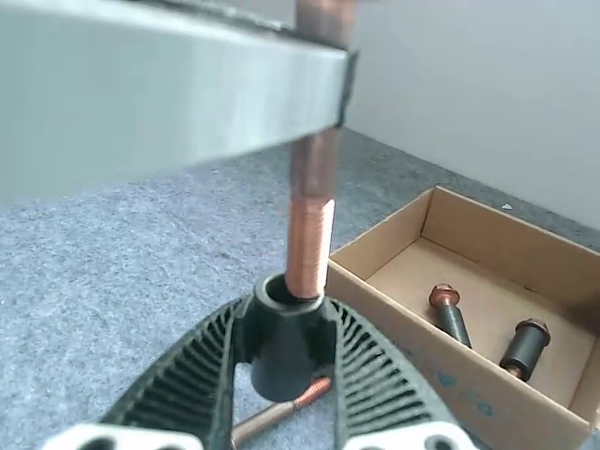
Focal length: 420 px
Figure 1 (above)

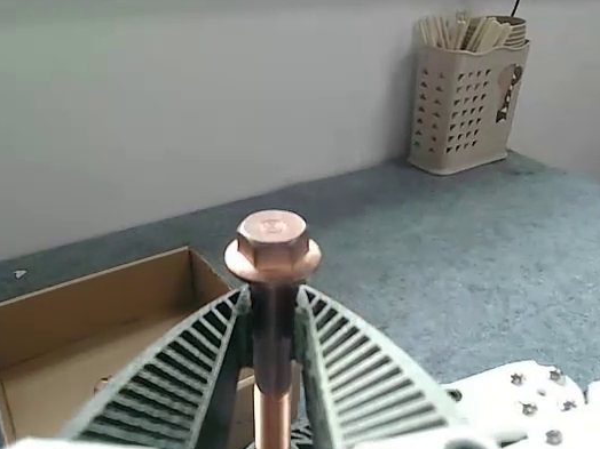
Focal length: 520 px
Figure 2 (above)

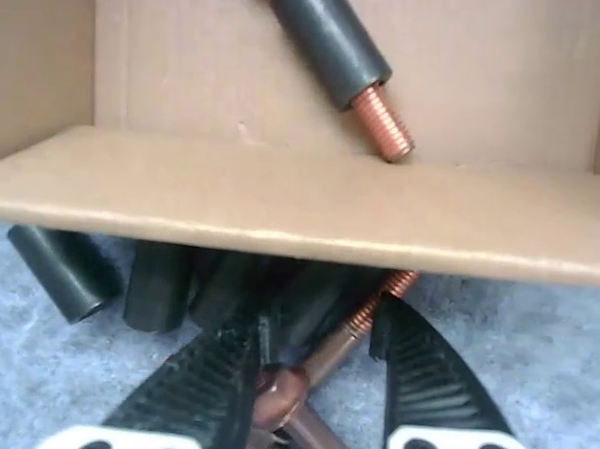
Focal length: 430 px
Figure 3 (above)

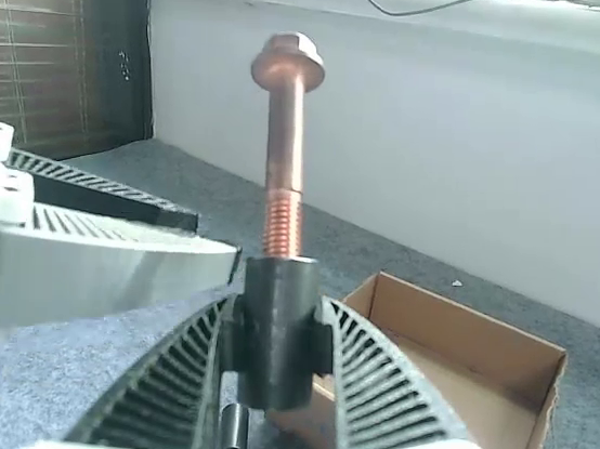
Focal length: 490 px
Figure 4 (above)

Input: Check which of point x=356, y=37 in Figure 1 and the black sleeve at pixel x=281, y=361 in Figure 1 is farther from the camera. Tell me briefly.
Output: That's point x=356, y=37 in Figure 1.
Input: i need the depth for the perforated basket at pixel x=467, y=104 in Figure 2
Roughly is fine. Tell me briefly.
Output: Its depth is about 25 inches.
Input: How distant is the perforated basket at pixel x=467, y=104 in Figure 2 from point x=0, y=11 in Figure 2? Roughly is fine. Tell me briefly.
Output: I'd say 20 inches.
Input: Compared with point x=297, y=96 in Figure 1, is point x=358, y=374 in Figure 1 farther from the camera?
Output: yes
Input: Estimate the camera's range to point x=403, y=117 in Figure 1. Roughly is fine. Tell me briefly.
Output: Estimated at 21 inches.
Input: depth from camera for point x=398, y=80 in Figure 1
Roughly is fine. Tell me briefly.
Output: Estimated at 20 inches.
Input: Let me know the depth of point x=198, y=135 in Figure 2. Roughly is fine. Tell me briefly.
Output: The depth is 21 inches.
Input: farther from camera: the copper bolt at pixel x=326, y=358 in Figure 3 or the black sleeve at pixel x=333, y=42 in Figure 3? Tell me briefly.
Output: the copper bolt
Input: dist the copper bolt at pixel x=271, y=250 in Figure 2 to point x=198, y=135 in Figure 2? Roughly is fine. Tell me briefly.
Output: Roughly 17 inches.
